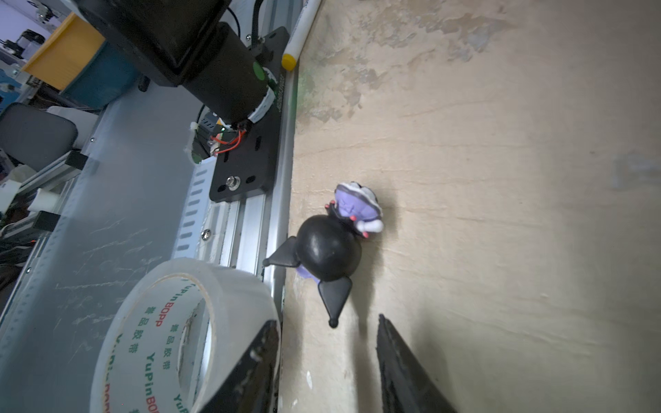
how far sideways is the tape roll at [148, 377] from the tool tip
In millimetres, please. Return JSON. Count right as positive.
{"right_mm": -114}
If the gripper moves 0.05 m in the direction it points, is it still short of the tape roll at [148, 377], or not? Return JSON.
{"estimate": false}
